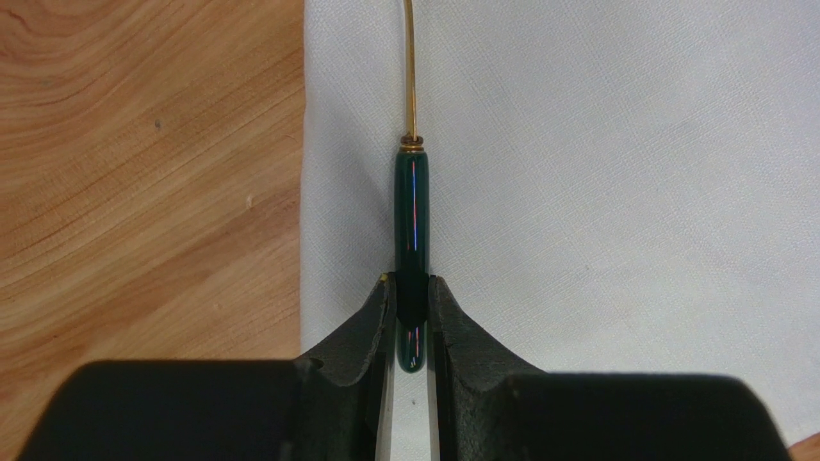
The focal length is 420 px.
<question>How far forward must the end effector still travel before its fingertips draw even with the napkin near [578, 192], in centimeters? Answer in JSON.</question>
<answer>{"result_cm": 2.7}</answer>
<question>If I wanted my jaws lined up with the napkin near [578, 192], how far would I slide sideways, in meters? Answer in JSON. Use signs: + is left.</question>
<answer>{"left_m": -0.059}</answer>
